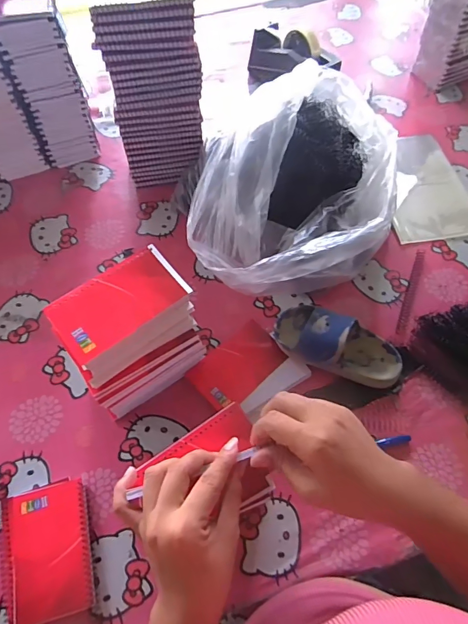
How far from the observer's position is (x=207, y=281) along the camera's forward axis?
63.7 centimetres

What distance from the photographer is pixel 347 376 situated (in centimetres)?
54.3

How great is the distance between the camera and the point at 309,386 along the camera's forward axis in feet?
1.777

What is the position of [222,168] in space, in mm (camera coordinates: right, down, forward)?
(-16, -205, 571)

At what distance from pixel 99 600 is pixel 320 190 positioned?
0.571m

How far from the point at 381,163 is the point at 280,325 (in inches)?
10.75

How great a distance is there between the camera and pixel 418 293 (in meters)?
0.633

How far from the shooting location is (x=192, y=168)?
2.184ft

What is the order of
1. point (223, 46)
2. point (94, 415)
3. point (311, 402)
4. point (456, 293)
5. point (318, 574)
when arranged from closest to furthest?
point (311, 402) < point (318, 574) < point (94, 415) < point (456, 293) < point (223, 46)

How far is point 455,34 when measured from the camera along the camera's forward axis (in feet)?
2.672

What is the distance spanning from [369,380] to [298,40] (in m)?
0.676

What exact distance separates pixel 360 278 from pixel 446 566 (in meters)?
0.409

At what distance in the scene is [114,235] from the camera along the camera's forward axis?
677 mm

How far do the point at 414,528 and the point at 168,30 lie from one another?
62.1 centimetres

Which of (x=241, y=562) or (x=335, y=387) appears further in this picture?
(x=335, y=387)

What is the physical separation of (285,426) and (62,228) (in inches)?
21.79

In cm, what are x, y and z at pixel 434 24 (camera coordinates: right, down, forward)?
(42.3, -60.6, 84.5)

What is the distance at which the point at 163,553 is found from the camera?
0.282 m

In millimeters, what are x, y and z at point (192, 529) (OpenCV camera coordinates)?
(-30, 154, 283)

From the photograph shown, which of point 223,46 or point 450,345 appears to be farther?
point 223,46

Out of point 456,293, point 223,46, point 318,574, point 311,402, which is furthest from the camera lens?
point 223,46

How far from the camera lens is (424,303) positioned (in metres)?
0.620

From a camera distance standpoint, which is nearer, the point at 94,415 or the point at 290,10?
the point at 94,415
